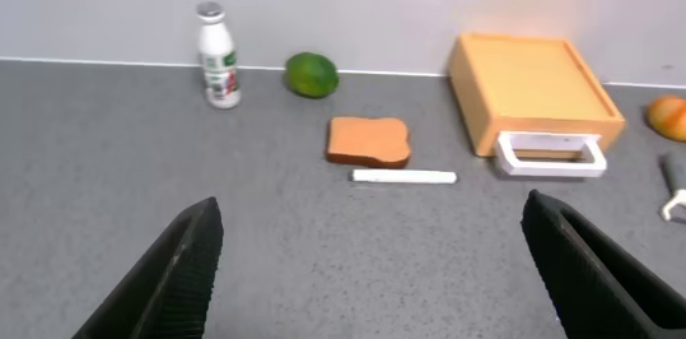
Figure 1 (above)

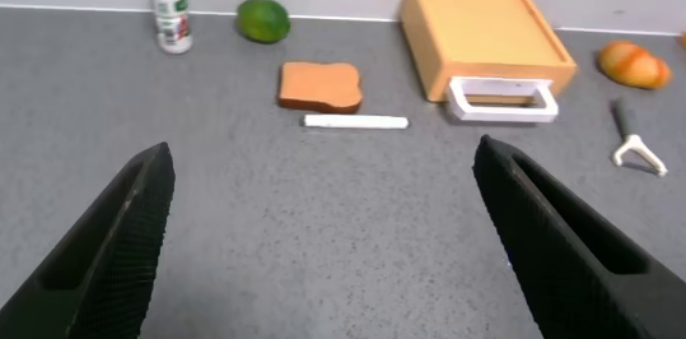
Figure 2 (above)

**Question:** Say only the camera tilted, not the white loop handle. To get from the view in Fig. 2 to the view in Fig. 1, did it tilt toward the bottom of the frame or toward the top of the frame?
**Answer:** toward the top of the frame

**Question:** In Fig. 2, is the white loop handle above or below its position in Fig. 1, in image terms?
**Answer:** above

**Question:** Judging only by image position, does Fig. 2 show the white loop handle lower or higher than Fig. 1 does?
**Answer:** higher

